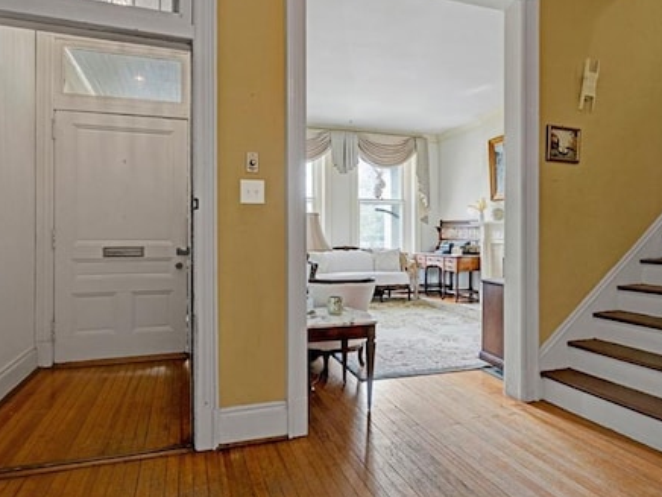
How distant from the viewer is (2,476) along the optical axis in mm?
1862

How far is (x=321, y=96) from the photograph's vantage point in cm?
583

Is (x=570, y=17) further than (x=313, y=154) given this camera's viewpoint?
No

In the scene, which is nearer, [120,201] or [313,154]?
[120,201]

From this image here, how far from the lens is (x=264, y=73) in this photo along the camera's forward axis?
7.21ft

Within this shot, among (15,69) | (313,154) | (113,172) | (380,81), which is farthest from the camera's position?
(313,154)

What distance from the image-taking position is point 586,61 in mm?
2947

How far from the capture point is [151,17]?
1997 millimetres

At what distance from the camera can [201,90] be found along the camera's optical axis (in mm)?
2074

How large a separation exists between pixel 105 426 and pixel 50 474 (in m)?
0.48

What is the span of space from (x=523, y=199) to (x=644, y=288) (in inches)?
42.3

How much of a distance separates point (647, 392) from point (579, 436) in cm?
49

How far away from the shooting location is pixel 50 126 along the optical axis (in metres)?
3.28

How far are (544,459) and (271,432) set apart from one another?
1308 mm

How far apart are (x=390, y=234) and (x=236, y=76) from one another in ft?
20.0

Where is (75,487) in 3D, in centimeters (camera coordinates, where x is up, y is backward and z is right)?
(-99, -181, -107)

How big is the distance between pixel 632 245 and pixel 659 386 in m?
1.12

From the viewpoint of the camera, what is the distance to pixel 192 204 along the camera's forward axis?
2.10 m

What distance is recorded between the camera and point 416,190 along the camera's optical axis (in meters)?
7.94

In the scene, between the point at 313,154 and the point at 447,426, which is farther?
the point at 313,154

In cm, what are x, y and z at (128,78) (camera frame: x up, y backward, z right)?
(143, -352, -170)

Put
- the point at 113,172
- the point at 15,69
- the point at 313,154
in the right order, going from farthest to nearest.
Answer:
the point at 313,154
the point at 113,172
the point at 15,69

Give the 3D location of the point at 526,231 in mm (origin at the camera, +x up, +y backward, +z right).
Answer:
(110, -2808, 1212)
